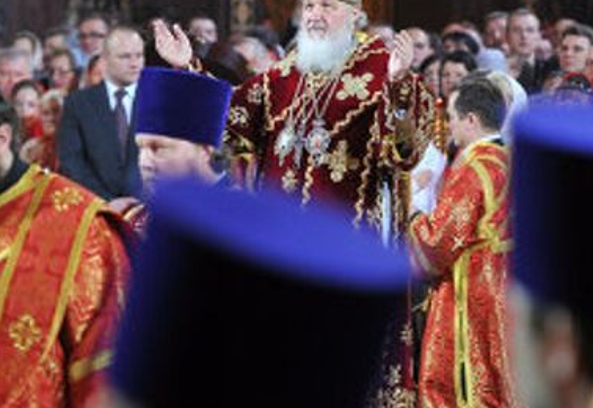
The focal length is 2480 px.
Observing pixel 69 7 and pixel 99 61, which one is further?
pixel 69 7

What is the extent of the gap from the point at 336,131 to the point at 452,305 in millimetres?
1715

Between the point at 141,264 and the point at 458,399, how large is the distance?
786 cm

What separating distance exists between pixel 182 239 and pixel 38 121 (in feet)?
35.8

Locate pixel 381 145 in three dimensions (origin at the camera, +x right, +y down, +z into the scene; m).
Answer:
(0.31, -0.21, 8.89)

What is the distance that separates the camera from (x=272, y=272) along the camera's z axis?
2.44 metres

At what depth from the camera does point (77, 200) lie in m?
6.32

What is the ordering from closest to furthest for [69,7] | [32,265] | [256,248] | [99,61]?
[256,248] → [32,265] → [99,61] → [69,7]

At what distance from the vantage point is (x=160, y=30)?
840cm

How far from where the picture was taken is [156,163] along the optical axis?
7006 millimetres

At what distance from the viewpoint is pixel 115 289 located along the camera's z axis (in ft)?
20.6

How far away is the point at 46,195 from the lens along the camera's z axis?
6307mm

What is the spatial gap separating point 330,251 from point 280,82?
6.55 metres

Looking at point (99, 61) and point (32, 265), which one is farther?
point (99, 61)

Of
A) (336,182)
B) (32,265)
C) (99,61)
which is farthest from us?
(99,61)

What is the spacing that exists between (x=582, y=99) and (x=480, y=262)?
0.96 metres

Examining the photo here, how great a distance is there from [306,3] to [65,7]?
1216 centimetres

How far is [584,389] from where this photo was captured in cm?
264

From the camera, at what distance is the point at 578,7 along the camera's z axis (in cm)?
2549

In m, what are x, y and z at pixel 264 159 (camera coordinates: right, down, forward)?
(-0.12, -0.16, 9.06)

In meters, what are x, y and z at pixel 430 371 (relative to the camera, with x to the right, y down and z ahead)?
(0.57, 0.71, 10.51)

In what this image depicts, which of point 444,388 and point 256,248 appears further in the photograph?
point 444,388

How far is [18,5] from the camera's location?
20.7 metres
